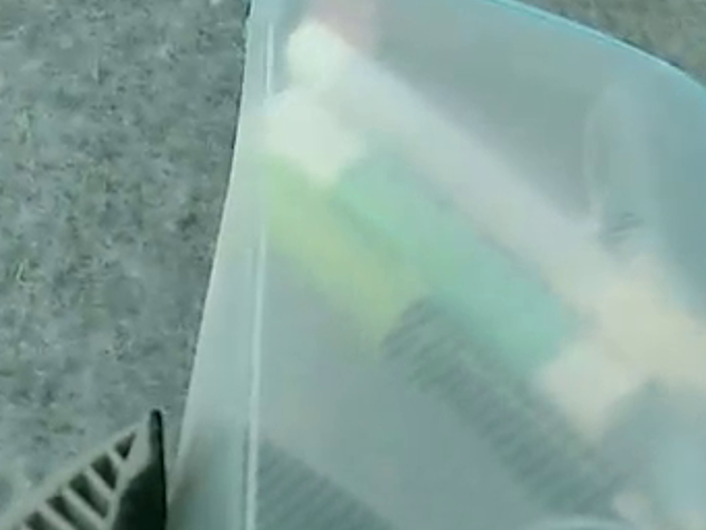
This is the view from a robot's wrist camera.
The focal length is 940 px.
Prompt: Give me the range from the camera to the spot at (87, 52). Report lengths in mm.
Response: It's about 202 mm away.

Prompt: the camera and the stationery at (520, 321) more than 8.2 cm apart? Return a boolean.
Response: true

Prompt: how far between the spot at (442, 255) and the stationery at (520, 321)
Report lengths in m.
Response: Close to 0.020 m.

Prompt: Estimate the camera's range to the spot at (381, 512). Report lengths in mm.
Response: About 162 mm.

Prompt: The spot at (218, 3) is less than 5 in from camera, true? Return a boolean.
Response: false

